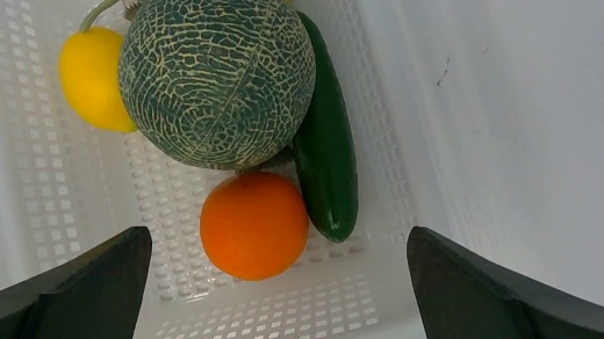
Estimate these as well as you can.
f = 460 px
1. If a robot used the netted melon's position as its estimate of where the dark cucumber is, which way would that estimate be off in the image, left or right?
left
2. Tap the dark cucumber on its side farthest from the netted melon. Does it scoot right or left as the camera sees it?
left
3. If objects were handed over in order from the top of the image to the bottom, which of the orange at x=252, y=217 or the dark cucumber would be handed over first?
the dark cucumber
